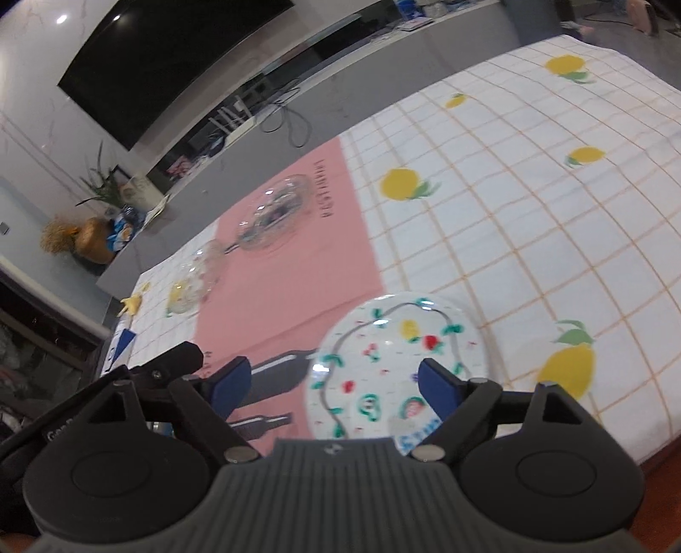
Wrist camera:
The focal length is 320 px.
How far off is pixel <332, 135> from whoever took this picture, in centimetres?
143.2 centimetres.
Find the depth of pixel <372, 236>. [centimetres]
34.1 centimetres.
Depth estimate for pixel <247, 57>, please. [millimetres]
1283 millimetres.
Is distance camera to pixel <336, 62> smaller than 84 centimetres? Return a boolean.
False
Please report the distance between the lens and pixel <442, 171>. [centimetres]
33.4 centimetres.
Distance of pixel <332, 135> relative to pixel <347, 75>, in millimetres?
317 millimetres.
